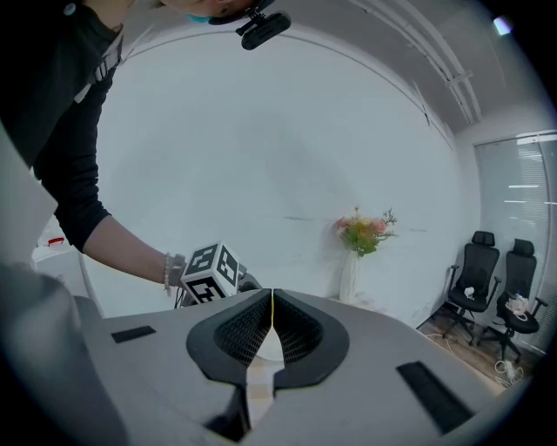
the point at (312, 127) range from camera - 41.8 cm
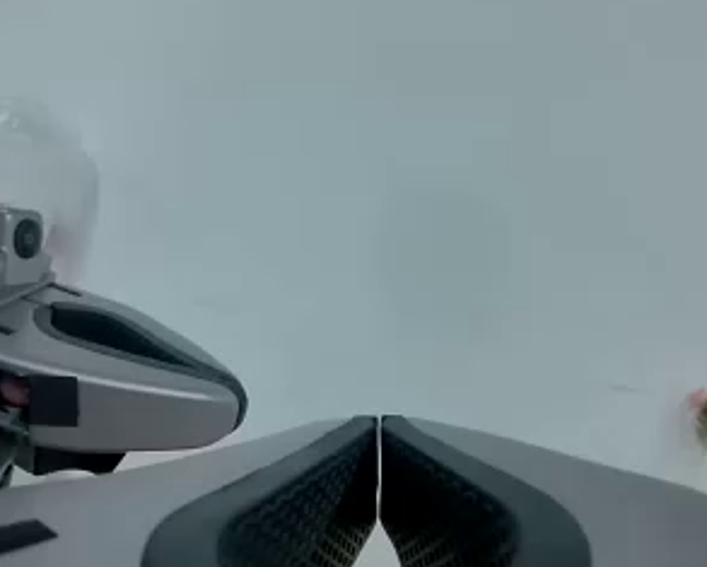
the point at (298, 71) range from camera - 68.8 cm
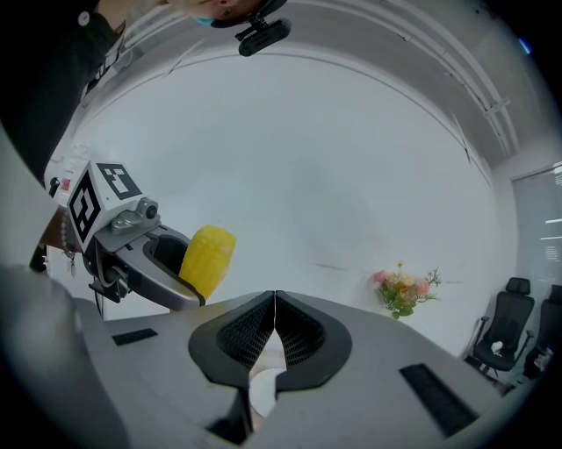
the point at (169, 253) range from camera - 14.8 cm
